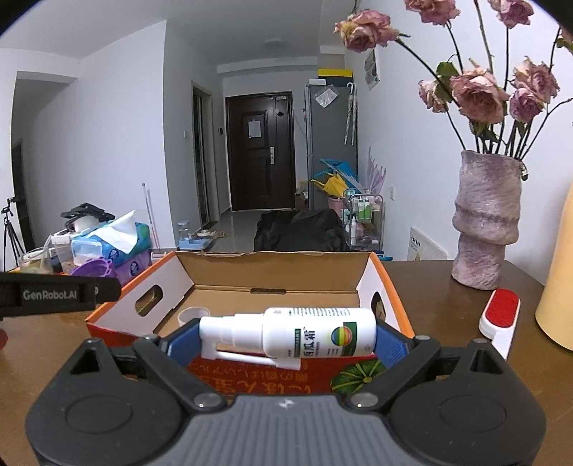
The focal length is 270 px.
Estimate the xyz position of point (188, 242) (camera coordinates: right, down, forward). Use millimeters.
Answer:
(-1090, -180, 2792)

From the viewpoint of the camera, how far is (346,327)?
124mm

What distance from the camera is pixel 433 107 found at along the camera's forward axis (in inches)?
14.81

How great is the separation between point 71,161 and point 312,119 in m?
2.981

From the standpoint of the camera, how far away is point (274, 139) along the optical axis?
4315 millimetres

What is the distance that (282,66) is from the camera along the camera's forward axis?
12.123 feet

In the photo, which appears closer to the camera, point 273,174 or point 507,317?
point 507,317

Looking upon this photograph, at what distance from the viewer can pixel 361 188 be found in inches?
84.12

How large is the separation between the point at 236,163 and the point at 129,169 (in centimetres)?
235.4

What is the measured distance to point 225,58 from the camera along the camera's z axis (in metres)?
3.345

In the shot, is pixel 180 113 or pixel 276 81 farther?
pixel 276 81

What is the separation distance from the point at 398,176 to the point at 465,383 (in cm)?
173.0

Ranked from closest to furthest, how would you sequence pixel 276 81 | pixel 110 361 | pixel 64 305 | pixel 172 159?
pixel 110 361 → pixel 64 305 → pixel 172 159 → pixel 276 81

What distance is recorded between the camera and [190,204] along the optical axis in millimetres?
3131

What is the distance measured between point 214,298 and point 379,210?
1705mm

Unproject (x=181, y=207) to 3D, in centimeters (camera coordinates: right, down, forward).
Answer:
(-123.4, -59.6, 290.1)

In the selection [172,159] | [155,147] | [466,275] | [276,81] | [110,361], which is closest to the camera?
[110,361]

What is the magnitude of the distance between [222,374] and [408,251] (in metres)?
1.405

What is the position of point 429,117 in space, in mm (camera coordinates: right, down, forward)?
(677, -674, 1016)

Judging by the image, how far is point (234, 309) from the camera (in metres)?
0.388

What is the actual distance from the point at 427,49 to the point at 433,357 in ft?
4.619

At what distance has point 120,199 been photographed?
8.214ft
